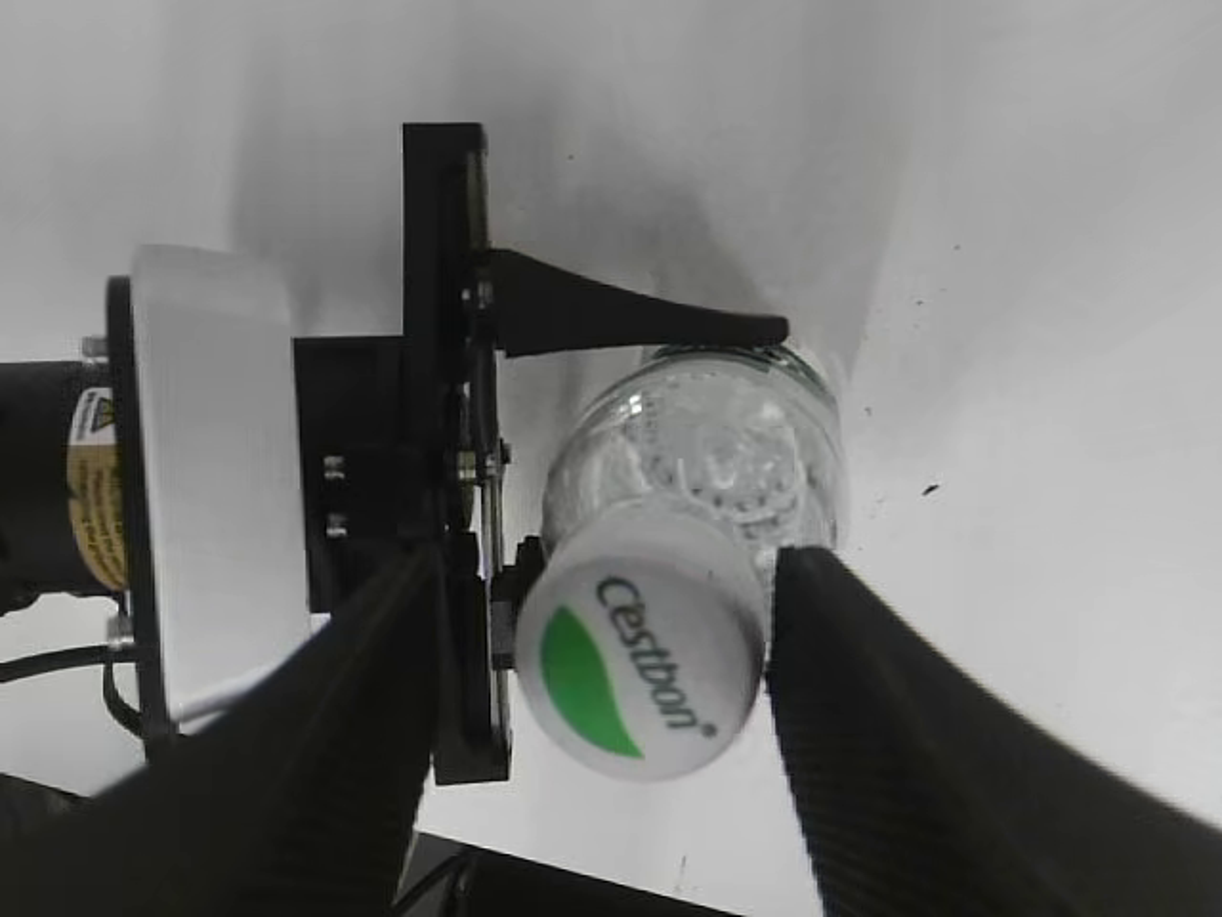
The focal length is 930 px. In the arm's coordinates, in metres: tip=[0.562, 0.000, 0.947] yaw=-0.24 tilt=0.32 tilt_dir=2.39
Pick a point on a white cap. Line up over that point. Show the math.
White cap: pixel (642, 635)
Spot straight below the gripper: (606, 619)
Error right in the image ≈ 0.008 m
Error up in the image ≈ 0.003 m
Image right, in the arm's axes = (cos(yaw), sin(yaw)) = (cos(-0.24), sin(-0.24)) = (0.971, -0.238)
Image up, in the arm's axes = (-sin(yaw), cos(yaw)) = (0.238, 0.971)
Move = error right × image right + error up × image up = 0.008 × (0.971, -0.238) + 0.003 × (0.238, 0.971) = (0.008, 0.001) m
Target = tip + move = (0.562, 0.000) + (0.008, 0.001) = (0.570, 0.001) m
Length of the move = √(0.008² + 0.001²) = 0.008 m
Lined up to begin with (within 0.02 m)? 0.008 < 0.02, so yes
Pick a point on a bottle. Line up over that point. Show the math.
Bottle: pixel (701, 469)
Spot straight below the gripper: (606, 619)
Error right in the image ≈ 0.005 m
Error up in the image ≈ 0.005 m
Image right, in the arm's axes = (cos(yaw), sin(yaw)) = (cos(-0.24), sin(-0.24)) = (0.971, -0.238)
Image up, in the arm's axes = (-sin(yaw), cos(yaw)) = (0.238, 0.971)
Move = error right × image right + error up × image up = 0.005 × (0.971, -0.238) + 0.005 × (0.238, 0.971) = (0.006, 0.004) m
Target = tip + move = (0.562, 0.000) + (0.006, 0.004) = (0.568, 0.004) m
Length of the move = √(0.006² + 0.004²) = 0.007 m
Lined up to begin with (within 0.02 m)? 0.007 < 0.02, so yes
